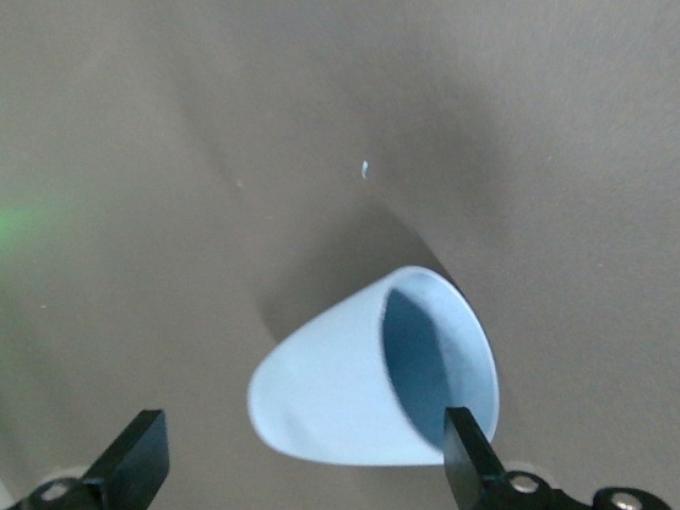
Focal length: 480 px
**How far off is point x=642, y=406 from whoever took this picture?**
Point x=642, y=406 sits about 19.8 cm away.

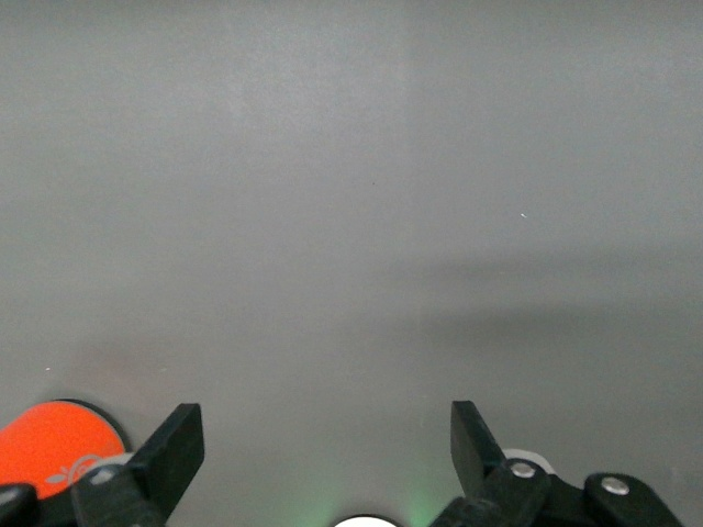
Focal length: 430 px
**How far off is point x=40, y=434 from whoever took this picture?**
Point x=40, y=434 sits about 60.6 cm away.

